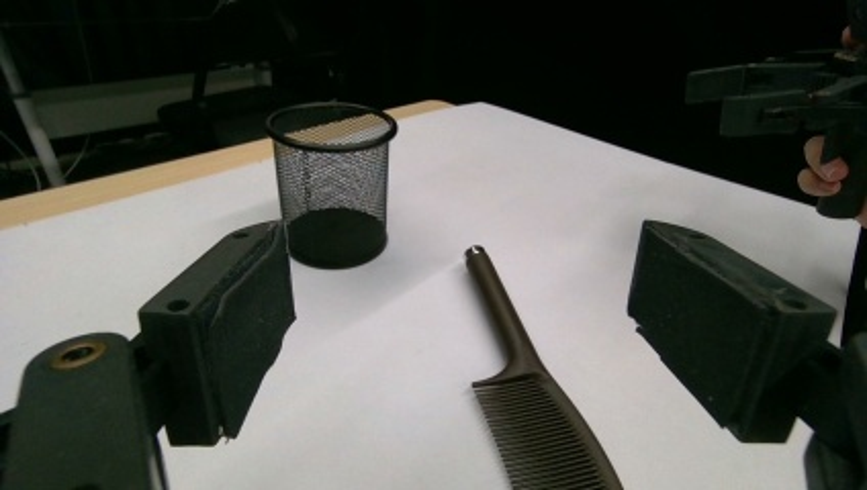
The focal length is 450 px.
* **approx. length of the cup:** 12.6 centimetres
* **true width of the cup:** 7.5 centimetres
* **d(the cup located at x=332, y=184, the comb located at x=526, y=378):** 17.1 centimetres
